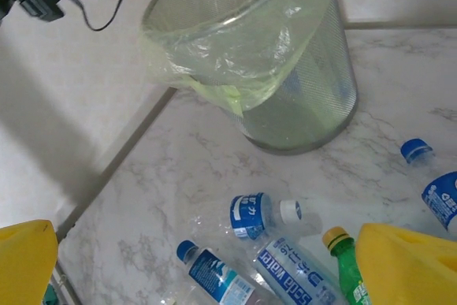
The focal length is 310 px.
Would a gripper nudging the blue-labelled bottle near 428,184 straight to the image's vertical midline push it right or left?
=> Left
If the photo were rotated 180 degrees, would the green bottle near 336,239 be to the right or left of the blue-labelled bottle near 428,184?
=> Right
